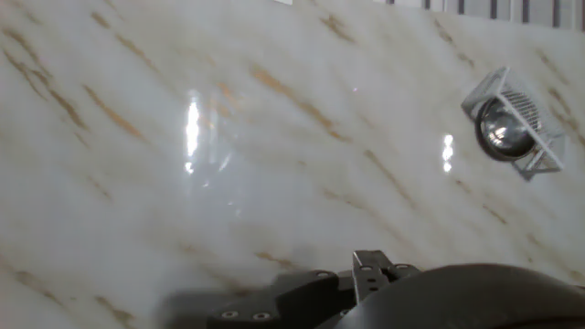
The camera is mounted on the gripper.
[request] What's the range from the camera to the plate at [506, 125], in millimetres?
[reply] Somewhere near 488 mm.
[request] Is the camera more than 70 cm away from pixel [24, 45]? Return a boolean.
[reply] false
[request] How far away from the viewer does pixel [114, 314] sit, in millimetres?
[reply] Close to 378 mm.
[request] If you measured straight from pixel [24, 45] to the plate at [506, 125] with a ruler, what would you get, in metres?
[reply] Roughly 0.512 m in a straight line.
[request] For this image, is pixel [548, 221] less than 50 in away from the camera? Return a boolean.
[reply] true
